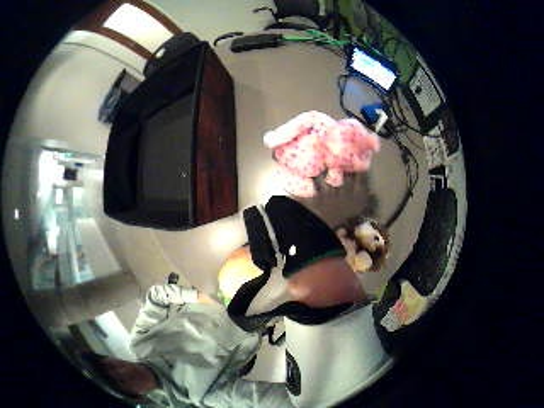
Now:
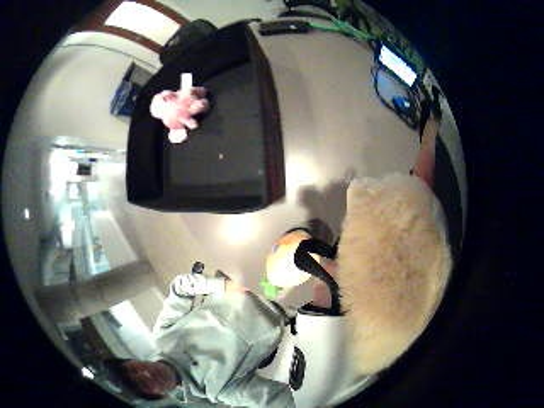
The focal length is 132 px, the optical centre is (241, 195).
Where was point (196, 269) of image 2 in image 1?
[171, 280]
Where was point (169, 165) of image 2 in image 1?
[142, 178]
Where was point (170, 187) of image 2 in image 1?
[143, 201]
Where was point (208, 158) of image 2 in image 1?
[173, 175]
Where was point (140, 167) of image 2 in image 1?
[115, 179]
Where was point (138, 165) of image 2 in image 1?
[113, 178]
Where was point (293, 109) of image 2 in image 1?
[249, 126]
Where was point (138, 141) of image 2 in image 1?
[114, 155]
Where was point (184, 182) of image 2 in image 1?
[154, 196]
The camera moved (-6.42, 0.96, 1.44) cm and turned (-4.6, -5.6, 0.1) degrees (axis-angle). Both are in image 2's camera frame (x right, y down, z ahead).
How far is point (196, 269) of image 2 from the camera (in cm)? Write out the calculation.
Match in image 1: (171, 280)
Lens distortion: too large to triangulate
Depth ≈ 53.7 cm
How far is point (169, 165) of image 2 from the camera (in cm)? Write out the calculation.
Match in image 1: (142, 178)
Lens distortion: too large to triangulate
Depth ≈ 39.4 cm
